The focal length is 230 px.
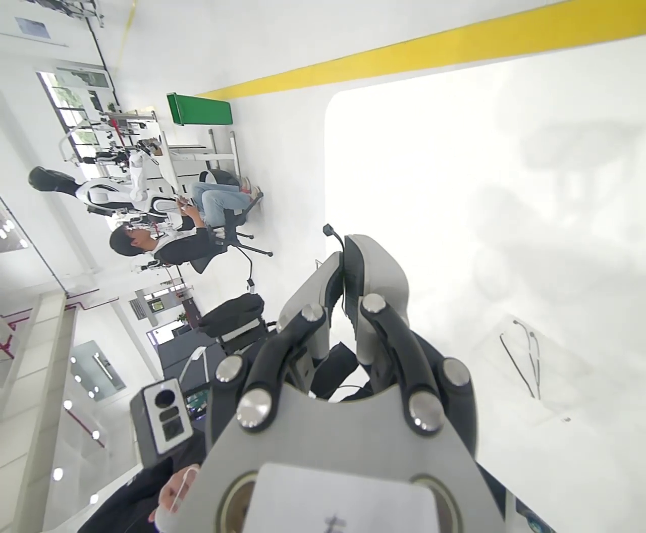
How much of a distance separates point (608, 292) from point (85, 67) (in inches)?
296.32

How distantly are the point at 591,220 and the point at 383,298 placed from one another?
10.25 inches

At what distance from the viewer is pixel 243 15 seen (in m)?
1.615

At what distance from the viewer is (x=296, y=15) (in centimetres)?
127.2

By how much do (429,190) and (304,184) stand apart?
147.5cm

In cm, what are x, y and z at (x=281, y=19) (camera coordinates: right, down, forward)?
(-36.6, -138.8, 136.0)

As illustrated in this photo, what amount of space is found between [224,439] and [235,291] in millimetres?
4361

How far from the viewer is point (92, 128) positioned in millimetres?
4352

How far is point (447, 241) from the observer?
1.062ft

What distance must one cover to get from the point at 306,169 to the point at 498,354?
1.554m

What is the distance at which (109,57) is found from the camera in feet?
14.767

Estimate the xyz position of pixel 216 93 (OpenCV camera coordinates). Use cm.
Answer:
(-128.0, -158.3, 228.8)

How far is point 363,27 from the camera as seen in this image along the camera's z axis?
100.9 cm

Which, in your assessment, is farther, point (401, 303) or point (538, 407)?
point (538, 407)

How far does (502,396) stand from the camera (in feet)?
1.087

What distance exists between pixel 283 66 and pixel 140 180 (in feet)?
5.746

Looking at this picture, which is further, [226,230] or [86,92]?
[86,92]

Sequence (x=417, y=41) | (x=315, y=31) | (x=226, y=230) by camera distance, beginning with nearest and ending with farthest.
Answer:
1. (x=417, y=41)
2. (x=315, y=31)
3. (x=226, y=230)

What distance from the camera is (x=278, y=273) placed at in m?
2.513

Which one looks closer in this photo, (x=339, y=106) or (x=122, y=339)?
(x=339, y=106)

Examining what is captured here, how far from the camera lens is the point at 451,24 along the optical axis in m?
0.775

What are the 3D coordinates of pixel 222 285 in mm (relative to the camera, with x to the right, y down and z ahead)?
(-2312, 709, 4326)

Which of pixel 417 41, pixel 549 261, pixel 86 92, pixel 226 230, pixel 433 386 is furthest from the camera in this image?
pixel 86 92
